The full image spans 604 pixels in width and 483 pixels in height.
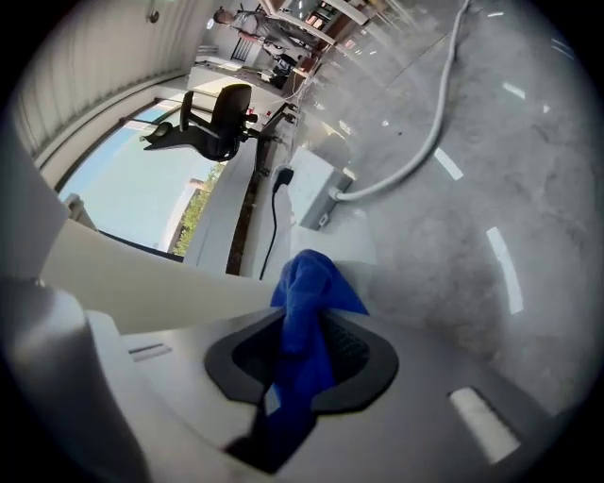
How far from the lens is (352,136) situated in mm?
190

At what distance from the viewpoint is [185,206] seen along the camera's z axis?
1141mm

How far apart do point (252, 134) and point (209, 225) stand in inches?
28.51

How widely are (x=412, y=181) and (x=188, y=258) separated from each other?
106.2cm

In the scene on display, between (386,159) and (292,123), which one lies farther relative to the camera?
(292,123)

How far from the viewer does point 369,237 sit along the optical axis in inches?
5.00

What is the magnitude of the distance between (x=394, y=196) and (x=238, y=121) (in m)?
1.055

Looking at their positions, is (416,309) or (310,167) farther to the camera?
(310,167)

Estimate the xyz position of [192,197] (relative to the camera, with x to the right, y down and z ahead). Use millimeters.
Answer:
(-1163, -418, 1207)

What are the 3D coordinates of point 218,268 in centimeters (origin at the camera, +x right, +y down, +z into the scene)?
(-56.2, 19.3, 82.7)

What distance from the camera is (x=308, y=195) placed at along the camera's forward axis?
0.620ft

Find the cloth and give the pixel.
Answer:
(308, 302)

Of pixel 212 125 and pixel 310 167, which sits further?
pixel 212 125

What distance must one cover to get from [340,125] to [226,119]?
0.790 meters

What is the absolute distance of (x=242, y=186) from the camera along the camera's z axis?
1.189 m

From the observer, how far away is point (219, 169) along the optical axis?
1.509 m

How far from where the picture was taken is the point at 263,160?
1164mm

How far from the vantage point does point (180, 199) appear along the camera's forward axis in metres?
1.131
